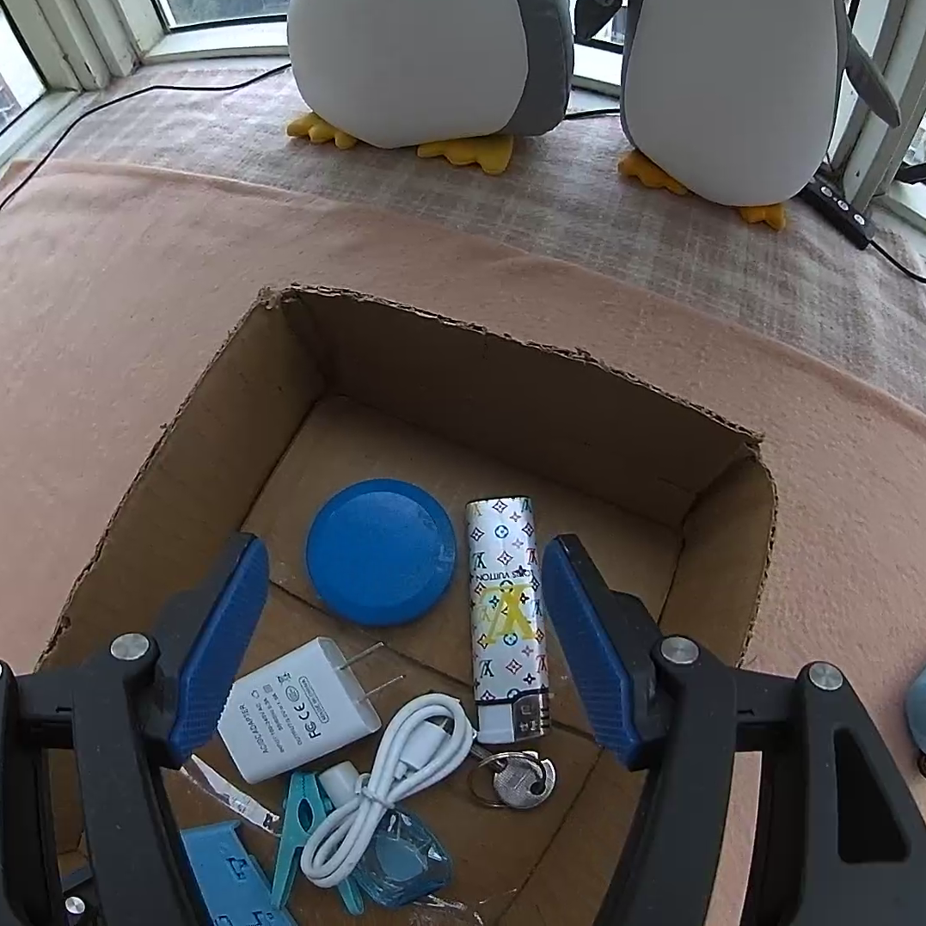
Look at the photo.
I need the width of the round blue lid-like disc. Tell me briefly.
Around 48 millimetres, I'd say.
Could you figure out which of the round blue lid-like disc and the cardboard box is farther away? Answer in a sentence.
The cardboard box is more distant.
